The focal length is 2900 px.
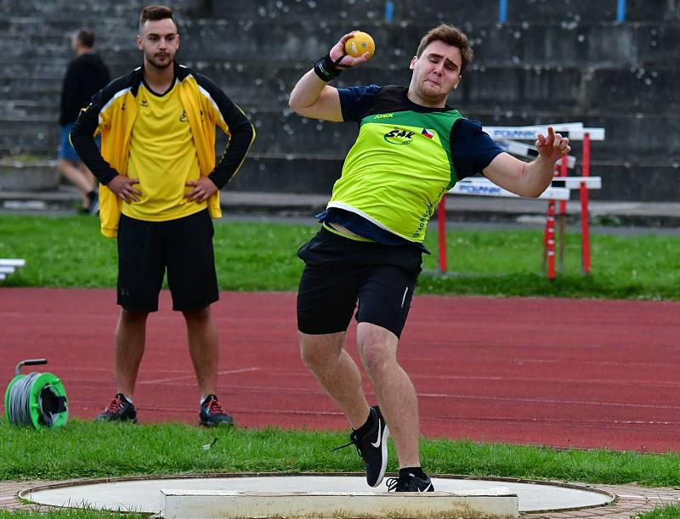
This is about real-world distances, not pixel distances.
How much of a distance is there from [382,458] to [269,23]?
39700 millimetres

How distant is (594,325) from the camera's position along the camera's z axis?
2539cm

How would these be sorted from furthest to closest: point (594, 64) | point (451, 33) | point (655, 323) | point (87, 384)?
point (594, 64) > point (655, 323) > point (87, 384) > point (451, 33)

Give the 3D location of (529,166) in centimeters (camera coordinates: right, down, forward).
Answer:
(82, -41, 1255)

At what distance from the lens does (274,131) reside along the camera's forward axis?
48.8 m

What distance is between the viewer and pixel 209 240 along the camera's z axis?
17187mm

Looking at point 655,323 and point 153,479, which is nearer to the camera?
point 153,479

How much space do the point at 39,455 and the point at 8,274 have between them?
651 inches

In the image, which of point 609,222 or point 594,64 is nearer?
point 609,222

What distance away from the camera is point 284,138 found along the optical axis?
48.9 metres

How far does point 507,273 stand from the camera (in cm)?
3047

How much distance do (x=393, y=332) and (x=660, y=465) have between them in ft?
7.72

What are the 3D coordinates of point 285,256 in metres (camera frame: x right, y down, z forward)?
(-0.62, -0.03, 32.84)

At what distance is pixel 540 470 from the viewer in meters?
14.3

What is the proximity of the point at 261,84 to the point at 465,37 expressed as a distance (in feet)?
122

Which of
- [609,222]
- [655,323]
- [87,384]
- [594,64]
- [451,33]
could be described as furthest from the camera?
[594,64]

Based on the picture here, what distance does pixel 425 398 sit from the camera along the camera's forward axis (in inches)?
744

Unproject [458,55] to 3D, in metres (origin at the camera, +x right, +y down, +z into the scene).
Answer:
(0.53, -0.92, 12.99)

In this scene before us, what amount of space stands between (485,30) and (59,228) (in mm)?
14531

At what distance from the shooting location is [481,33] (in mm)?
49969

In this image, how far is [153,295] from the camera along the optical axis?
55.7 ft

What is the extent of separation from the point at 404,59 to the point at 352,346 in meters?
27.8
